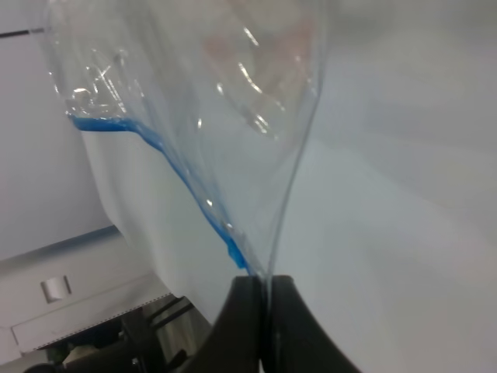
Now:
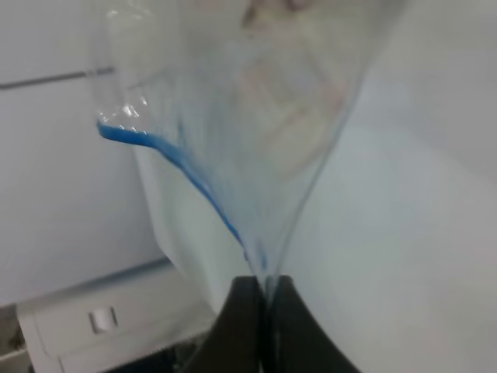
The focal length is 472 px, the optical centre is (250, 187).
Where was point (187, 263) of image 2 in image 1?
[134, 233]
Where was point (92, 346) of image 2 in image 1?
[45, 315]
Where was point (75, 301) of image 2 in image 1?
[26, 271]
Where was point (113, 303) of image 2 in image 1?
[66, 272]
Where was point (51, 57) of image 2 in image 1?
out of view
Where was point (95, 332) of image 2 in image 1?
[49, 302]
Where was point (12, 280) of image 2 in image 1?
out of view
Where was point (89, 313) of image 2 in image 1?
[42, 283]
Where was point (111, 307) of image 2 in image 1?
[64, 276]
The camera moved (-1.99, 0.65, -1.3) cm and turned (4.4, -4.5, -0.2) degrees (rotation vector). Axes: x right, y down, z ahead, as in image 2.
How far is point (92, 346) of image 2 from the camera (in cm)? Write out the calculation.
Same point in image 1: (45, 315)
Lens distortion: small
With the camera's turn undone = (45, 315) rotated by (-4.4, 4.5, 0.2) degrees = (83, 350)
Shift in x = 83 − 92 = -9 px, too small to triangulate
Depth by eye ≈ 145.8 cm
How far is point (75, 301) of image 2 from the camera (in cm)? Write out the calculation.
Same point in image 1: (26, 271)
Lens distortion: small
With the camera's turn undone = (26, 271) rotated by (-4.4, 4.5, 0.2) degrees = (66, 305)
Shift in x = 66 − 75 = -9 px, too small to triangulate
Depth by eye ≈ 138.9 cm
